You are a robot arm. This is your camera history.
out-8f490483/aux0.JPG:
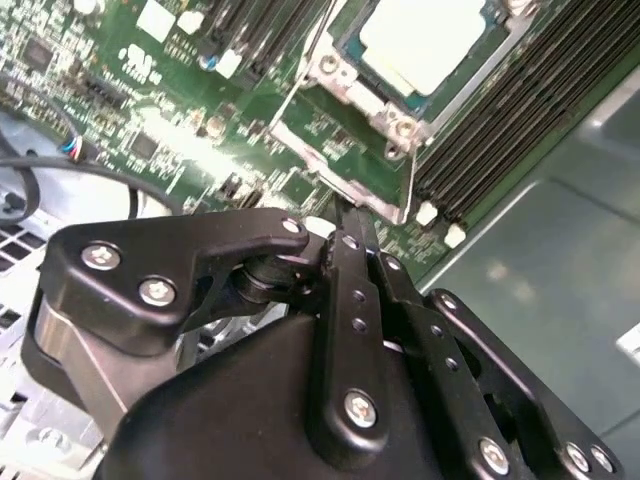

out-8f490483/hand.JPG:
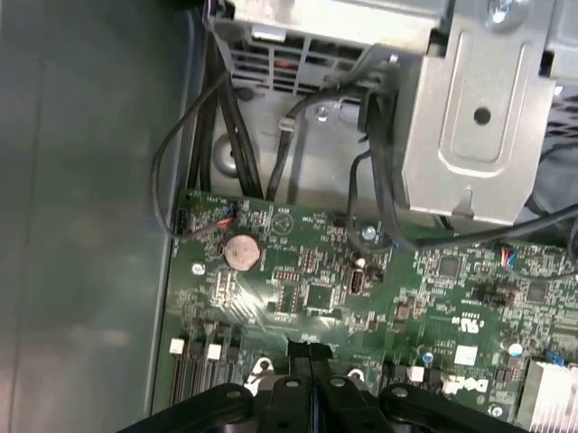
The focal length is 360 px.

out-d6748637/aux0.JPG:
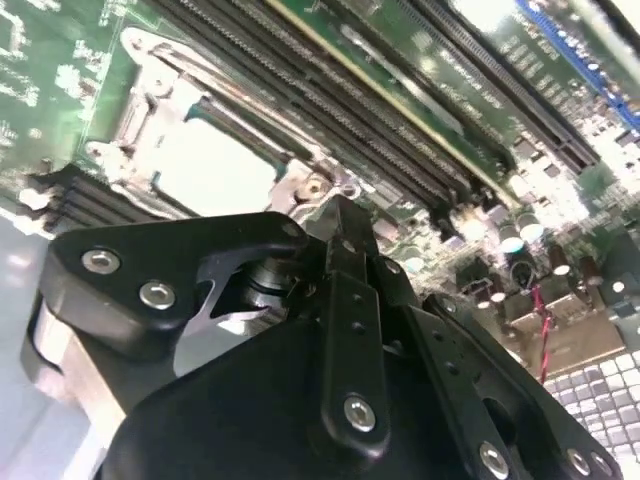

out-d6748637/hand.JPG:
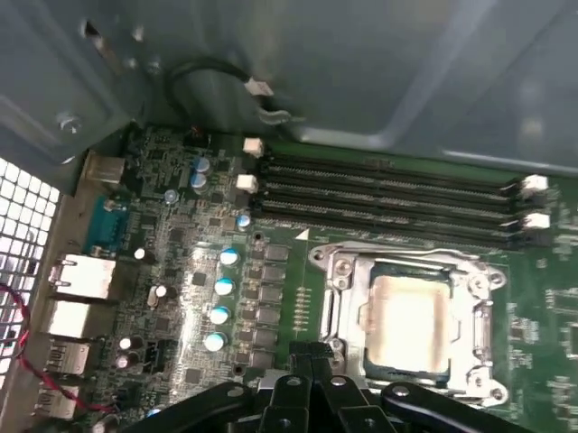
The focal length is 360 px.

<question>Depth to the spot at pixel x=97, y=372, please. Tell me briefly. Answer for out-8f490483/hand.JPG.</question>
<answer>It's 5.4 in away.</answer>
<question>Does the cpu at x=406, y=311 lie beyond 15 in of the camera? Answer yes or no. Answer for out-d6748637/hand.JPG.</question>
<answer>No.</answer>
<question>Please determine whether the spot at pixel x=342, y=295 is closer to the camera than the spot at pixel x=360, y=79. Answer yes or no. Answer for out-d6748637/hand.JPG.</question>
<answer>No.</answer>
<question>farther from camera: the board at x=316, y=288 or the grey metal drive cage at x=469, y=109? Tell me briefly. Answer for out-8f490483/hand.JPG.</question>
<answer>The board is more distant.</answer>
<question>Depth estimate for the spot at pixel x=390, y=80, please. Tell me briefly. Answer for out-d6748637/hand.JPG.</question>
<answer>Its depth is about 5.9 in.</answer>
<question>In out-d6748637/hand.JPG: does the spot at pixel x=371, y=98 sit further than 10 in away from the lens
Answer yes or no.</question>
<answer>No.</answer>
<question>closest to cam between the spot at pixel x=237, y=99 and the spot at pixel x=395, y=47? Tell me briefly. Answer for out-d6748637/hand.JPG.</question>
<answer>The spot at pixel x=395, y=47 is closest.</answer>
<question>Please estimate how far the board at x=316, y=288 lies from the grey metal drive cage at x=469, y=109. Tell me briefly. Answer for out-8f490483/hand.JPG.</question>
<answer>They're about 5.0 in apart.</answer>
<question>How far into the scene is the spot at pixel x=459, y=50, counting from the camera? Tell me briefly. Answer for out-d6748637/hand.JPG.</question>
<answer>Around 5.0 in.</answer>
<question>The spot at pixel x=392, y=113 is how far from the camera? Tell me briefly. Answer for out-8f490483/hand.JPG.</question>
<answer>Maybe 5.4 in.</answer>
